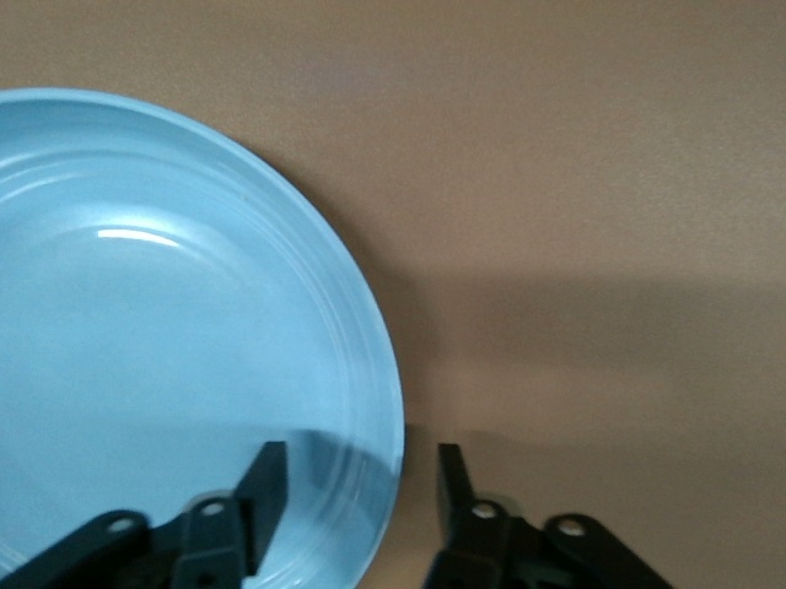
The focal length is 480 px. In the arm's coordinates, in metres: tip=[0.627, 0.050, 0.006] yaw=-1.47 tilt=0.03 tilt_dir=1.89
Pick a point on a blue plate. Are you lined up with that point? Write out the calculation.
Blue plate: at (192, 322)
Where the gripper would land: (364, 469)
Gap right in the picture ≈ -0.058 m
Gap up in the picture ≈ 0.052 m
Picture right, in the arm's axes = (cos(yaw), sin(yaw)) = (cos(-1.47), sin(-1.47)) = (0.101, -0.995)
Picture up, in the arm's axes = (-sin(yaw), cos(yaw)) = (0.995, 0.101)
Move = gap right × picture right + gap up × picture up = -0.058 × (0.101, -0.995) + 0.052 × (0.995, 0.101) = (0.046, 0.063) m
Goal = tip + move = (0.627, 0.050) + (0.046, 0.063) = (0.673, 0.113) m
Distance to move = √(0.046² + 0.063²) = 0.078 m
Lined up (within 0.02 m)? 0.078 ≥ 0.02, so no
